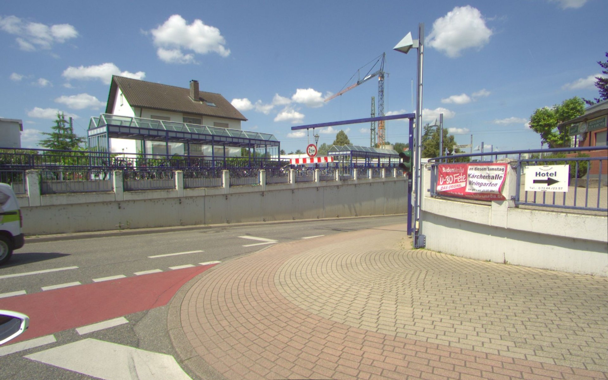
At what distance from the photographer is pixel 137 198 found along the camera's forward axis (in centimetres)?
1290

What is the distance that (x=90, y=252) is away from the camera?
8504 mm

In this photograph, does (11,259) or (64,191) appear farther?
(64,191)

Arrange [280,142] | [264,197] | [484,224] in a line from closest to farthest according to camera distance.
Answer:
[484,224]
[264,197]
[280,142]

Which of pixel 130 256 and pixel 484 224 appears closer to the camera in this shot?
pixel 484 224

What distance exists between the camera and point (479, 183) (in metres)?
5.95

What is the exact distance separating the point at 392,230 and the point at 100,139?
15.0 metres

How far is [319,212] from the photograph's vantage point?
885 inches

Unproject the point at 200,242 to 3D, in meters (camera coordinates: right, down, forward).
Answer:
(-3.63, 1.56, 10.89)

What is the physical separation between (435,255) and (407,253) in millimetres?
677

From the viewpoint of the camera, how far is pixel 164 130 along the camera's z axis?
1629 centimetres

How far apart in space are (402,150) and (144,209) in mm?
10886

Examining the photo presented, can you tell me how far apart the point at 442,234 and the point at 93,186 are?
40.5ft

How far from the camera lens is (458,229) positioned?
666 centimetres

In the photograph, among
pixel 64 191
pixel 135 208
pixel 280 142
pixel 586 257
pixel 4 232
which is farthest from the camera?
pixel 280 142

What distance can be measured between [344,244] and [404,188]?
2584cm

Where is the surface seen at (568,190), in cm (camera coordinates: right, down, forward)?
(407, -8, 478)

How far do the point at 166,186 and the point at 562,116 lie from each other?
26.7m

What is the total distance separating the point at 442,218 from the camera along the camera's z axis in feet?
23.7

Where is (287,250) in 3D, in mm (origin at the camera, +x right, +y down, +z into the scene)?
(-486, 1502, 8963)

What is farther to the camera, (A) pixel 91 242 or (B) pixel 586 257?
(A) pixel 91 242

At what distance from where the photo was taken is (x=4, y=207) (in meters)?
6.94

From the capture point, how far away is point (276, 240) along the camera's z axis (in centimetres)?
1168
